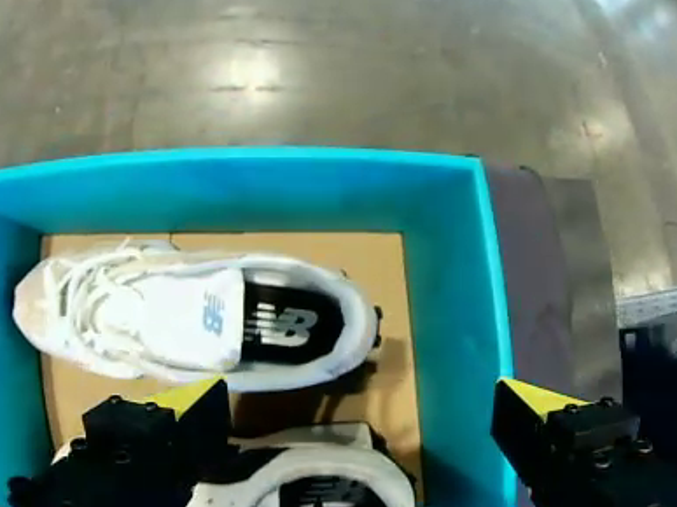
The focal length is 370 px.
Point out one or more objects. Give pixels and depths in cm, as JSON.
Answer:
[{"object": "shoes", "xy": [184, 319], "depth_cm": 20.5}, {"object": "shoebox", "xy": [471, 327], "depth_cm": 22.6}]

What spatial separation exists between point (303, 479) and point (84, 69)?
1.624 meters

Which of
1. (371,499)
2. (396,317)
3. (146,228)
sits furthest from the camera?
(396,317)

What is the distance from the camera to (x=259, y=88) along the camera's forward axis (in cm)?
123.7

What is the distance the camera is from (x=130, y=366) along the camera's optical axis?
0.187m

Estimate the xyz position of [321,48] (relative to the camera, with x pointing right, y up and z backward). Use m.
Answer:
(-0.082, 0.829, -1.326)

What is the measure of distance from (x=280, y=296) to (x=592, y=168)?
1.886 metres

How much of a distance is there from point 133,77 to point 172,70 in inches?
6.31

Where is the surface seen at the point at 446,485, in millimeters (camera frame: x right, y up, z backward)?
(87, -194, -253)

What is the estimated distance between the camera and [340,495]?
0.244 m

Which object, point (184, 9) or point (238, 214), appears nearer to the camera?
point (238, 214)

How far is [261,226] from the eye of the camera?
29.9cm

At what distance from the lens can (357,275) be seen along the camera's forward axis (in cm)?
32.4

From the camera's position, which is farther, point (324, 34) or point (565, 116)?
point (565, 116)

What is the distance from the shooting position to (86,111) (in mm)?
1082

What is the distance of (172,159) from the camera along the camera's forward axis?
0.178 m

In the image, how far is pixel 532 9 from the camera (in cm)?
171.8

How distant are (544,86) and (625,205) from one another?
77.1 cm
